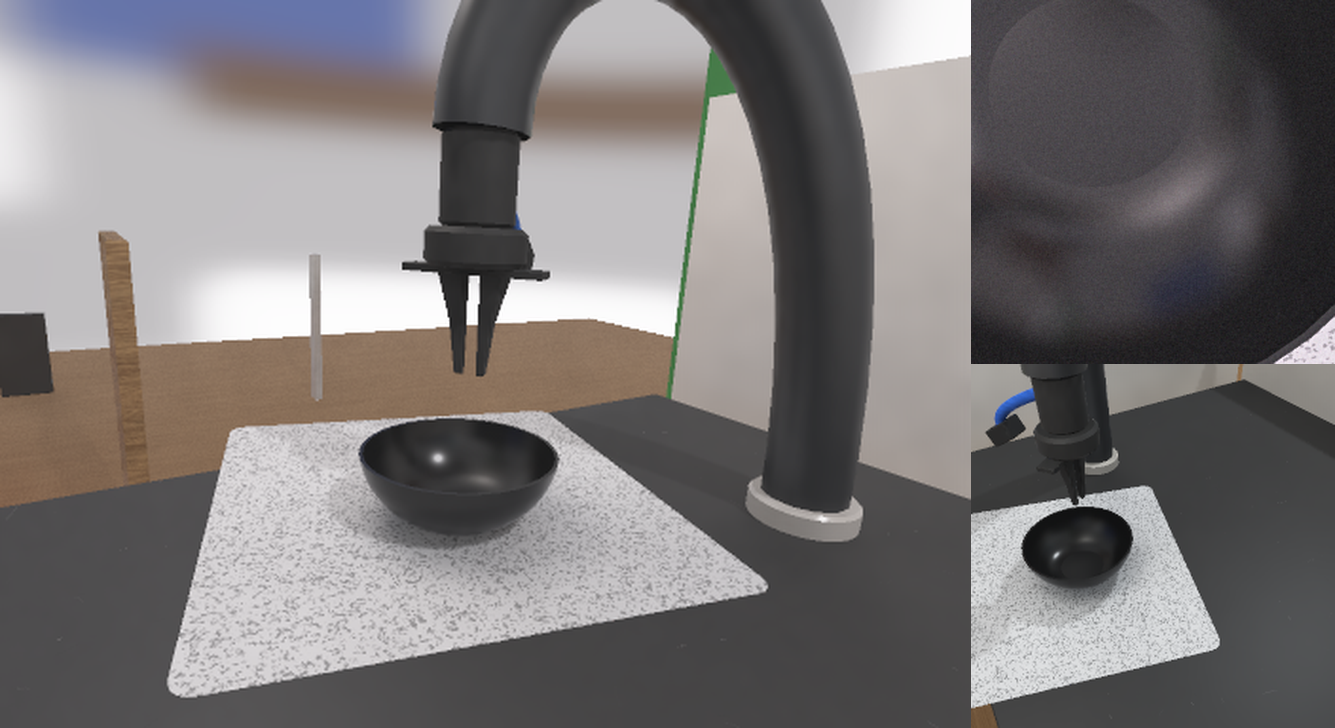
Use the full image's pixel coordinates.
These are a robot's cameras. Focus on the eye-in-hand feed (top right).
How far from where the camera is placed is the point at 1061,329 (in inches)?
8.48

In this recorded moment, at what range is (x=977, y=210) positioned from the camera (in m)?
0.21

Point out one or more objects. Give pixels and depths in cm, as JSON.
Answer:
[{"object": "bowl", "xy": [1083, 147], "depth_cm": 21.5}]

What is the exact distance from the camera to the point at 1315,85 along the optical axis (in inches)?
7.32

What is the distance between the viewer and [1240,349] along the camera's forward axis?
199 millimetres

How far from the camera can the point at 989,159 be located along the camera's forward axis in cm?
21.4

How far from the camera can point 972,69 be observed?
7.85 inches

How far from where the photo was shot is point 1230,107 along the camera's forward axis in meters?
0.21

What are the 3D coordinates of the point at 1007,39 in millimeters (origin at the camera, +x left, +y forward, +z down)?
(44, 196, -43)

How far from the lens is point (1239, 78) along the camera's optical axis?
20.2cm
